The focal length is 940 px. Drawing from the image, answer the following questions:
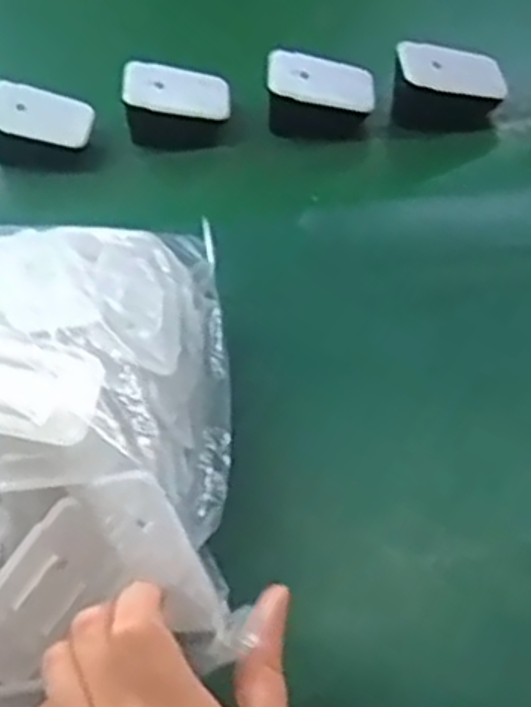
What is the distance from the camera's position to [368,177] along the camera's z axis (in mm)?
580

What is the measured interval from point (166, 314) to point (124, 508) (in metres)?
0.099

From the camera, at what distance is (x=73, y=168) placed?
0.611 m

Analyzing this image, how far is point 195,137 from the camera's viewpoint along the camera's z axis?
24.12 inches

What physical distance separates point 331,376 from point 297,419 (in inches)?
1.19

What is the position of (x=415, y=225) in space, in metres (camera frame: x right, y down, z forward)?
(0.087, -0.076, 0.558)

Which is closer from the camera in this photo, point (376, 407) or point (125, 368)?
point (125, 368)

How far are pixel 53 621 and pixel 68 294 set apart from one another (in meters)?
0.131

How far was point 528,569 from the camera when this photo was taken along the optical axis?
501 millimetres

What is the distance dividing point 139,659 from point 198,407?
129mm

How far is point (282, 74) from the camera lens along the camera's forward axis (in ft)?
1.913

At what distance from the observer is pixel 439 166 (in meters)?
0.579

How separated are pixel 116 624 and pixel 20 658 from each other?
0.060 metres

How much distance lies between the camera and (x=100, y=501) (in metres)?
0.370

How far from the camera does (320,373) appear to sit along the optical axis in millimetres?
517

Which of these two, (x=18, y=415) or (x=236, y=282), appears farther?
(x=236, y=282)

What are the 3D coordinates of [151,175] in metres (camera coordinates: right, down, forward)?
(-0.075, -0.116, 0.605)

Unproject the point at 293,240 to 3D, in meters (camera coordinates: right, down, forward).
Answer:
(0.016, -0.068, 0.564)

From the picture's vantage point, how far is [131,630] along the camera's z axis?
32.7 cm

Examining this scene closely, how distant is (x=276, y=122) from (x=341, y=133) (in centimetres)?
4.3
